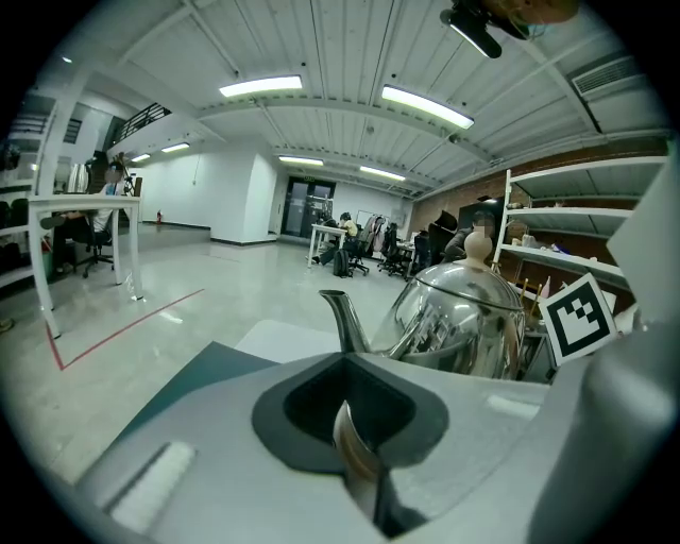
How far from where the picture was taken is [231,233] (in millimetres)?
3495

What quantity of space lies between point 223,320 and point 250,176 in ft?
12.290

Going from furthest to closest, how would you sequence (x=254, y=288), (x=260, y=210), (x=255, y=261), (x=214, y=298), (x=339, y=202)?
(x=339, y=202) → (x=260, y=210) → (x=255, y=261) → (x=254, y=288) → (x=214, y=298)

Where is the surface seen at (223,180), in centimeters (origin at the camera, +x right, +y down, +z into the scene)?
(-295.4, -235.5, 314.1)

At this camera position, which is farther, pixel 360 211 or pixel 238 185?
pixel 360 211

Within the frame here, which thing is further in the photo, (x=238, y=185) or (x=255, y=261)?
(x=238, y=185)

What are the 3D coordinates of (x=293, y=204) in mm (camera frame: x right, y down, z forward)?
(-1520, -2199, 4719)

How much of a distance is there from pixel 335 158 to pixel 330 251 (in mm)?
2775

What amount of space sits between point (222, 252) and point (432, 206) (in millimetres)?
5331

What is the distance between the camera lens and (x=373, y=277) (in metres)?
3.061

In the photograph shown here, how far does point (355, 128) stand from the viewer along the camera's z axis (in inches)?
99.50

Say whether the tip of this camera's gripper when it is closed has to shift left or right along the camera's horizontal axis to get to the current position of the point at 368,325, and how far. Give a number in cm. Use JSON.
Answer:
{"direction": "right", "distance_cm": 20.9}

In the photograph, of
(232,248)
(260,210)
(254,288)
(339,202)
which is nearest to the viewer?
(254,288)

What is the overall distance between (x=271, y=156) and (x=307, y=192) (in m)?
1.506

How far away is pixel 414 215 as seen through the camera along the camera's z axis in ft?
16.692

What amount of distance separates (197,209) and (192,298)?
396.9 cm

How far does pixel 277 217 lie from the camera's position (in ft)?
15.585

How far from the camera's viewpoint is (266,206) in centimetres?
424.2

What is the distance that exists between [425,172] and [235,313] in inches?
199.14

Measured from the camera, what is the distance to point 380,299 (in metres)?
1.976

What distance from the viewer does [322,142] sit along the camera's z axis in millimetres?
3300

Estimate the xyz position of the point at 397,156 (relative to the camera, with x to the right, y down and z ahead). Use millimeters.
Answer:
(1359, -2871, 3296)

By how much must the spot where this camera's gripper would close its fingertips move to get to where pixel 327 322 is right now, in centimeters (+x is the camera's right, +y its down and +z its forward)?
(-11.9, 32.4, 111.1)

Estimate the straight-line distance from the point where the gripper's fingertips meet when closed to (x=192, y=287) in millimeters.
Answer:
1748

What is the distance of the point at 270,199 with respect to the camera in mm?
4341

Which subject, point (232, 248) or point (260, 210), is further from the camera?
point (260, 210)

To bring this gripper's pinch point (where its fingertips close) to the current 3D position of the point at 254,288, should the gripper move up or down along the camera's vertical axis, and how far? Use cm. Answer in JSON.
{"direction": "down", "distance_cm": 9.1}
